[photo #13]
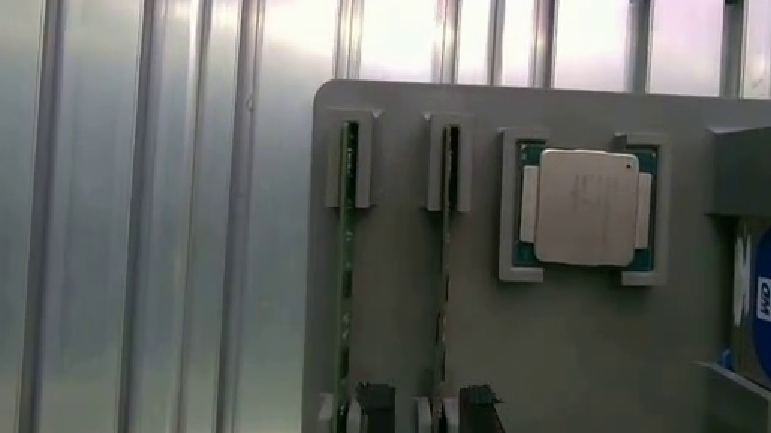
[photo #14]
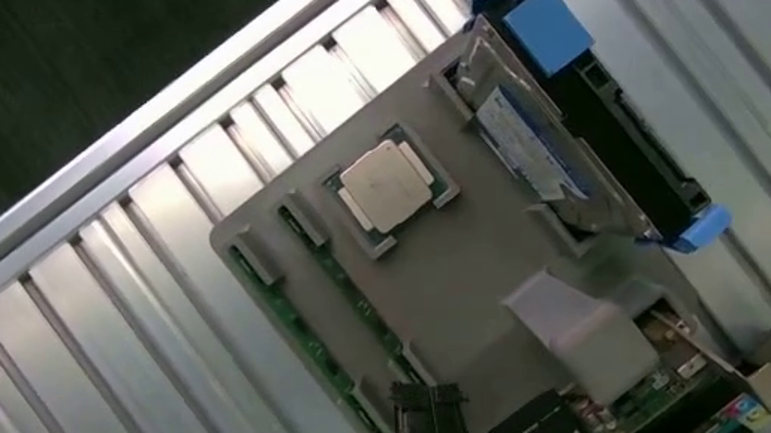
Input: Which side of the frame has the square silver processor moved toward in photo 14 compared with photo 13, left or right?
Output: left
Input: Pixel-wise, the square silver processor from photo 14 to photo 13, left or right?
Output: right
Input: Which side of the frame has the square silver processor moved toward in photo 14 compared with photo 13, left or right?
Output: left
